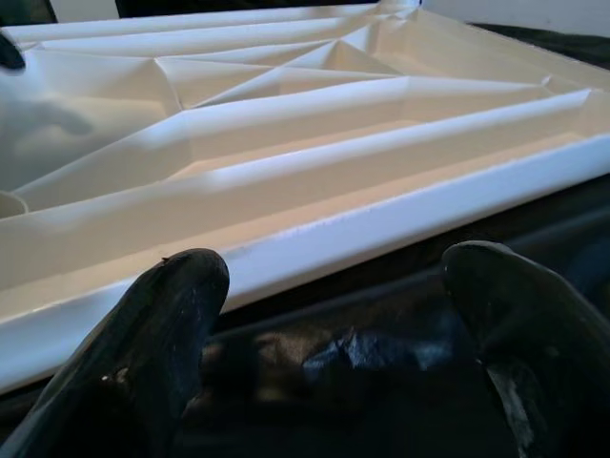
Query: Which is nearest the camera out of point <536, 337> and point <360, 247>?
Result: point <536, 337>
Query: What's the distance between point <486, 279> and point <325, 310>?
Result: 7.0 cm
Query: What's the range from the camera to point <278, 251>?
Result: 12.8 cm
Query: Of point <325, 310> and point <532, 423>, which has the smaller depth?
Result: point <532, 423>
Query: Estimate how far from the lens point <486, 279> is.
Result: 8.0 cm
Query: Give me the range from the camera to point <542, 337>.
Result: 6.4 cm
